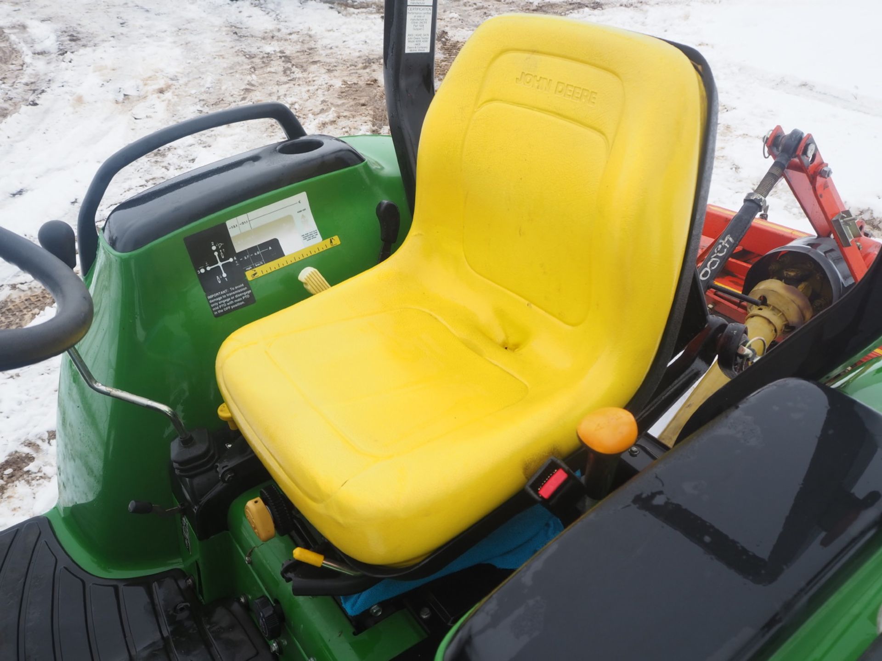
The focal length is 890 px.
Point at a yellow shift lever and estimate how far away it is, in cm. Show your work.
Location: (322, 562)
Opposite edges: (294, 551), (360, 574)
Size in pixels = √((360 − 294)² + (574 − 551)²) = 70 px
Real size ≈ 8.2 cm
Distance from the camera = focal length × real size / size in pixels = 890 × 8.2 / 70 = 104.3 cm
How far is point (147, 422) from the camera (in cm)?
122.2
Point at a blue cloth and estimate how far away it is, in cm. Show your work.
Location: (485, 551)
Opposite edges: (346, 609), (559, 521)
Size in pixels = √((559 − 346)² + (609 − 521)²) = 230 px
Real size ≈ 28.2 cm
Distance from the camera = focal length × real size / size in pixels = 890 × 28.2 / 230 = 109.1 cm
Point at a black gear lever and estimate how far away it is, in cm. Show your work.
Location: (387, 226)
Opposite edges: (385, 258), (389, 201)
Size in pixels = √((389 − 385)² + (258 − 201)²) = 57 px
Real size ≈ 8.7 cm
Distance from the camera = focal length × real size / size in pixels = 890 × 8.7 / 57 = 135.8 cm
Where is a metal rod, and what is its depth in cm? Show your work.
Location: (126, 395)
Opposite edges: (67, 353), (189, 432)
Size in pixels = √((189 − 67)² + (432 − 353)²) = 145 px
Real size ≈ 17.3 cm
Distance from the camera = focal length × real size / size in pixels = 890 × 17.3 / 145 = 106.2 cm
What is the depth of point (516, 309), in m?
1.201
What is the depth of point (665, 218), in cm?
100.4
